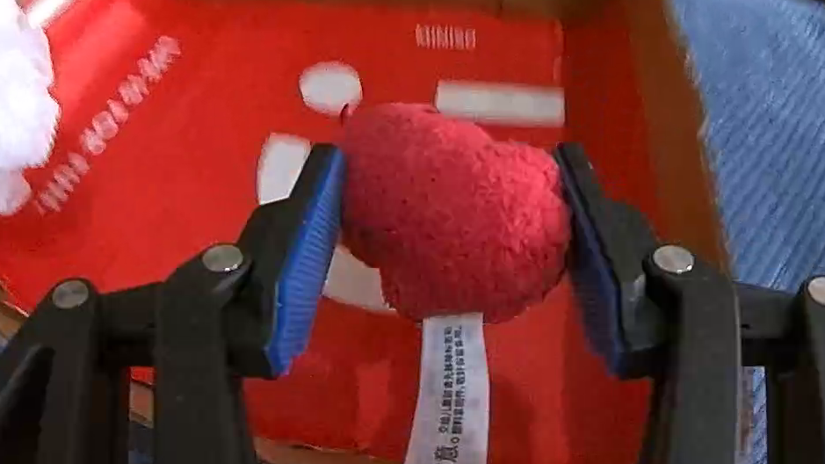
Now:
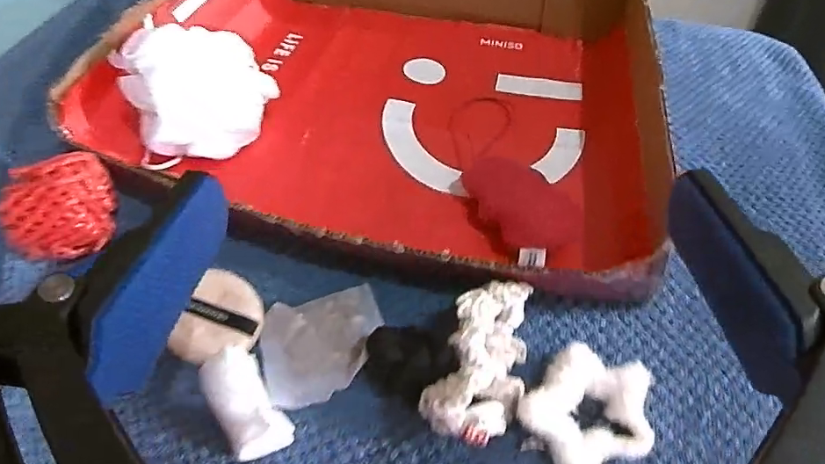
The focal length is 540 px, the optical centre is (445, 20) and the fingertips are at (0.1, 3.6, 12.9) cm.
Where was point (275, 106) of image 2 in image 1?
[119, 145]
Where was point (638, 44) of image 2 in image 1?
[646, 23]
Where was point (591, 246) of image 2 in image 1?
[578, 388]
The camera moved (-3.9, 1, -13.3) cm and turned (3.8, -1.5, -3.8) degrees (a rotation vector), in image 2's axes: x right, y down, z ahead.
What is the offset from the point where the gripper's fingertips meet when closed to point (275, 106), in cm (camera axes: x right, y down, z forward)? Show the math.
Match in image 1: (119, 145)
Lens distortion: too large to triangulate
Depth: about 35.9 cm
Right of the camera: about -11.8 cm
Down from the camera: about 6.0 cm
Offset = (right, down, depth) - fingertips = (-11.8, 6.0, 35.9) - (0.1, 3.6, 12.9) = (-11.9, 2.4, 23.0) cm
Between the fingers? no
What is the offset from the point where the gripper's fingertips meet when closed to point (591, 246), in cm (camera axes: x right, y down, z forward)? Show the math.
Match in image 1: (578, 388)
Lens distortion: too large to triangulate
Depth: about 25.9 cm
Right of the camera: about 7.7 cm
Down from the camera: about 11.9 cm
Offset = (right, down, depth) - fingertips = (7.7, 11.9, 25.9) - (0.1, 3.6, 12.9) = (7.6, 8.3, 13.0) cm
Between the fingers? no
